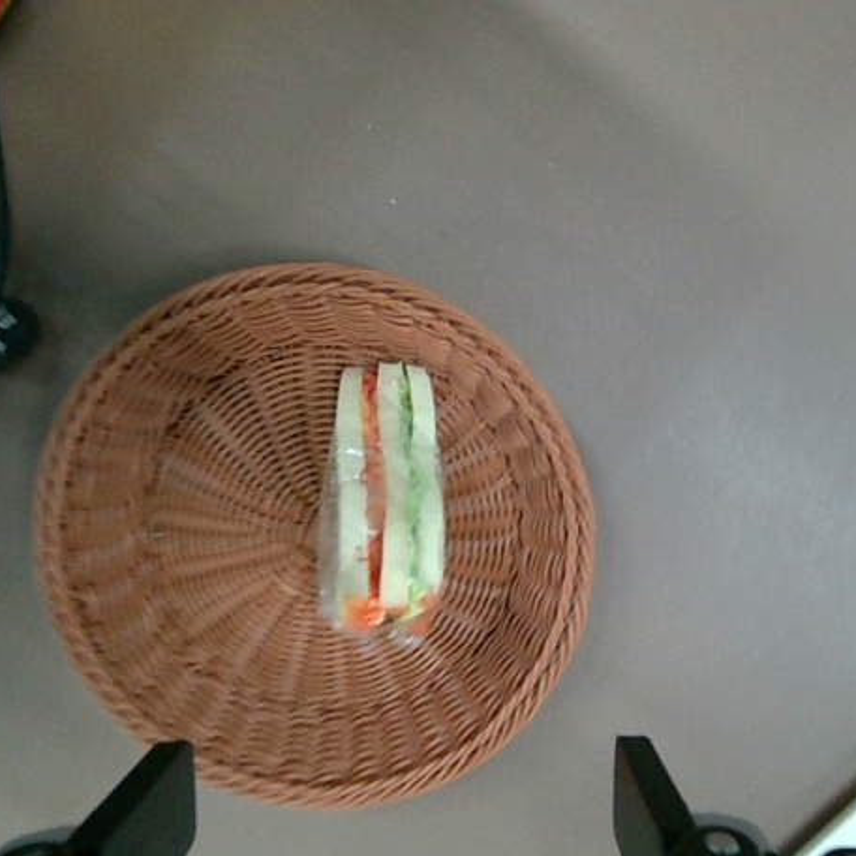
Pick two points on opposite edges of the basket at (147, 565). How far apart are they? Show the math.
Physical size ≈ 28.8 cm
Edge pixels: (78, 385), (553, 684)
Size in the image = √((553 - 78)² + (684 - 385)²) = 561 px
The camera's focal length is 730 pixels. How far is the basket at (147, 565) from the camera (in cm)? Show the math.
Distance from the camera = focal length × physical size / size in the image = 730 × 28.8 / 561 = 37.5 cm
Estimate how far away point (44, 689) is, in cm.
43.7
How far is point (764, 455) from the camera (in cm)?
42.7
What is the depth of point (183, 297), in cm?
35.7
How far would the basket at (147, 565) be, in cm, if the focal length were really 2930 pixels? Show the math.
Distance from the camera = focal length × physical size / size in the image = 2930 × 28.8 / 561 = 150.4 cm
